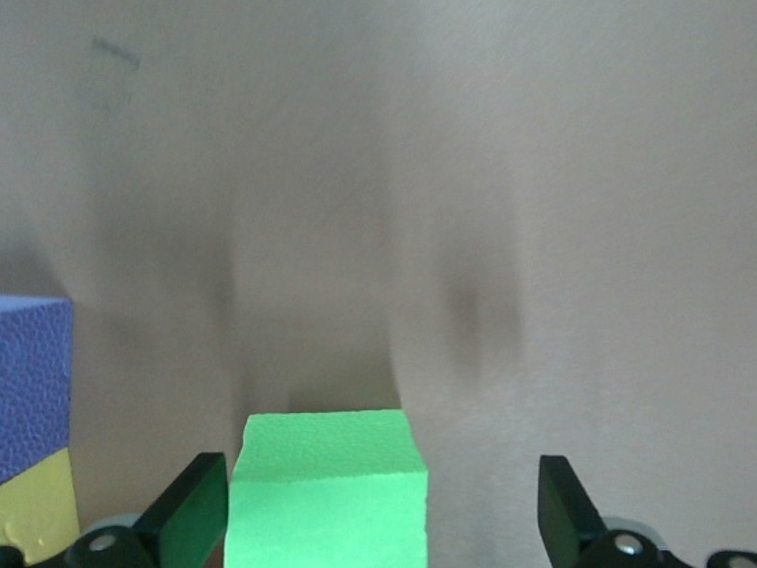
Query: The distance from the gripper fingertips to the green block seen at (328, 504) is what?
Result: 2.0 centimeters
